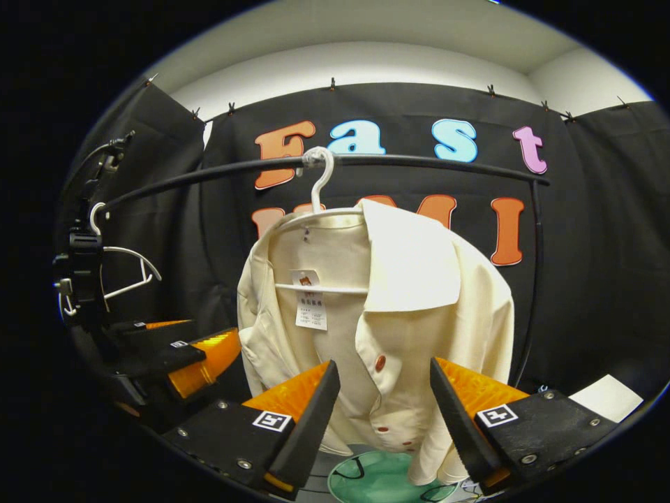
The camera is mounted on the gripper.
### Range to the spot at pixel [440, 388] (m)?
roughly 0.090 m

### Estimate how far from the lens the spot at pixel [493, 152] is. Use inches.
roughly 27.1 in

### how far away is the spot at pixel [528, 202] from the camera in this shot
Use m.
roughly 0.670 m

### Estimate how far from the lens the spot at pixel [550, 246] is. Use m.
roughly 0.649 m

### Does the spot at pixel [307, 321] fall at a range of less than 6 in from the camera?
no

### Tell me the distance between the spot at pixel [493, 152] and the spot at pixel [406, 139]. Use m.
roughly 0.396 m

